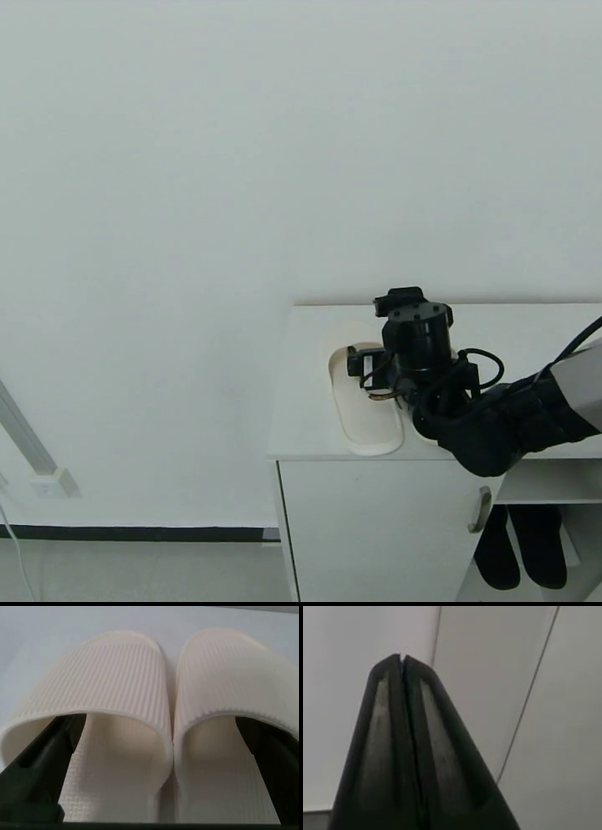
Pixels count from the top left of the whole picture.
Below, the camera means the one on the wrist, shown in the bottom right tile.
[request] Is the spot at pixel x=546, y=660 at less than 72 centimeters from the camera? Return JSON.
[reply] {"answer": true}
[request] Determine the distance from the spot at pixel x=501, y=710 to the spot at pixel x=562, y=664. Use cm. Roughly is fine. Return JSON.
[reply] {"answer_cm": 10}
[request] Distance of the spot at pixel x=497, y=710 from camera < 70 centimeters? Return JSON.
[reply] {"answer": true}
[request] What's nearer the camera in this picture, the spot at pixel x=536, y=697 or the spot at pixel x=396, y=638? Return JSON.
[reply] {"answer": "spot at pixel x=536, y=697"}
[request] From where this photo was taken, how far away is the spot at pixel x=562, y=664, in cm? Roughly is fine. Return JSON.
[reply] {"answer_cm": 43}
